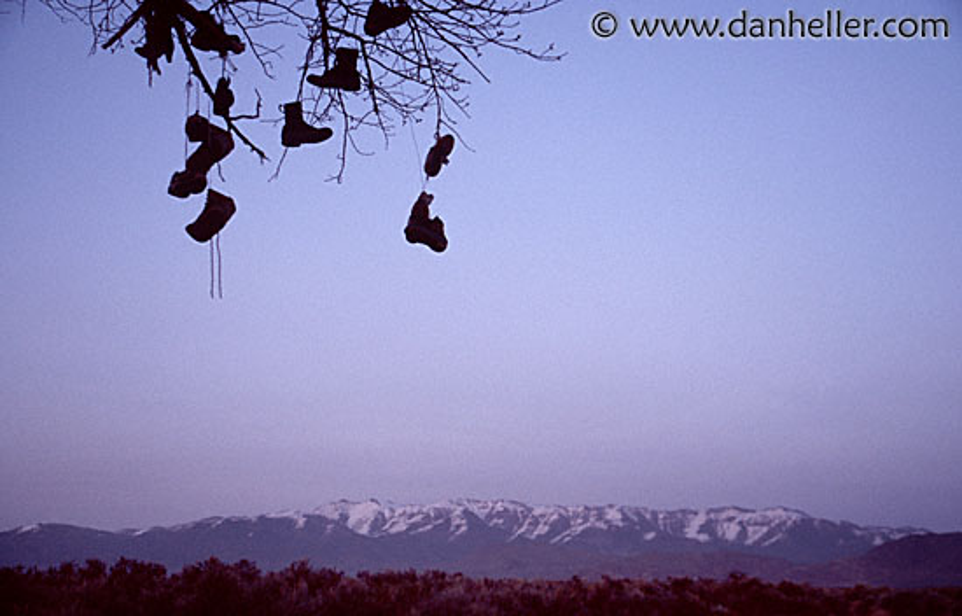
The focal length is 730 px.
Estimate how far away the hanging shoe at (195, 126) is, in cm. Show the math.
Edge pixels: (197, 113), (197, 142)
Physical size parallel to the image plane ≈ 20.5 cm
Apparent size = 142 - 113 = 29 px
Depth = focal length · physical size / apparent size = 730 · 20.5 / 29 = 516.0 cm
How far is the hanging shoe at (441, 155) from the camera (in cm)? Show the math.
Edge pixels: (446, 134), (430, 177)
Physical size parallel to the image plane ≈ 35.9 cm
Apparent size = √((446 - 430)² + (177 - 134)²) = 46 px
Depth = focal length · physical size / apparent size = 730 · 35.9 / 46 = 569.7 cm
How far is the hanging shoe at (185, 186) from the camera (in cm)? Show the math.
Edge pixels: (168, 185), (207, 184)
Physical size parallel to the image plane ≈ 27.0 cm
Apparent size = √((207 - 168)² + (185 - 184)²) = 39 px
Depth = focal length · physical size / apparent size = 730 · 27.0 / 39 = 505.4 cm
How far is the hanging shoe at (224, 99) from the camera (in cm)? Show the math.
Edge pixels: (229, 78), (215, 114)
Physical size parallel to the image plane ≈ 30.1 cm
Apparent size = √((229 - 215)² + (114 - 78)²) = 39 px
Depth = focal length · physical size / apparent size = 730 · 30.1 / 39 = 563.4 cm
